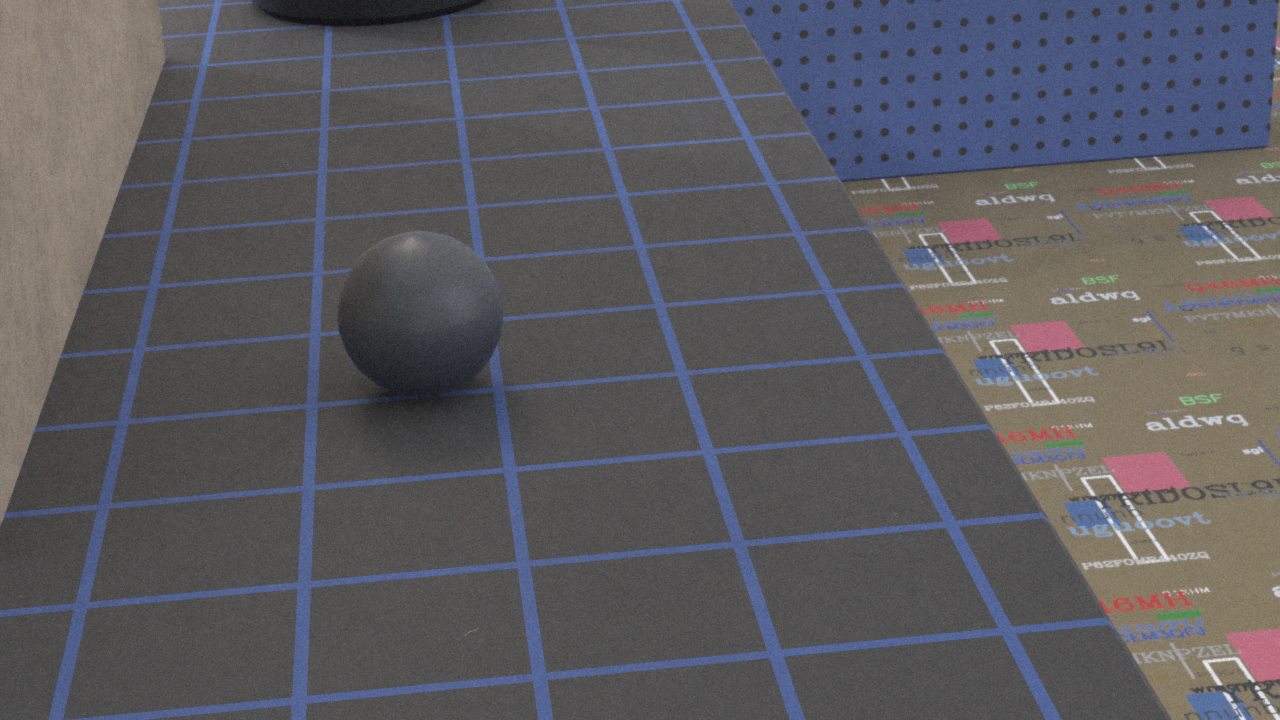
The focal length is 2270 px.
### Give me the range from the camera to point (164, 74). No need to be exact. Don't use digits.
Eighty-three centimetres

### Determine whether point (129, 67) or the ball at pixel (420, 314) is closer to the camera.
The ball at pixel (420, 314)

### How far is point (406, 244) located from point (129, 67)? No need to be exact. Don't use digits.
Twenty-five centimetres

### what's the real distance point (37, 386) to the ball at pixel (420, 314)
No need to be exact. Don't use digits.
Ten centimetres

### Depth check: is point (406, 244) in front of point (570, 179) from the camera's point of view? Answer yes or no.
Yes

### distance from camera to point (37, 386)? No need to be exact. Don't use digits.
Fifty-five centimetres

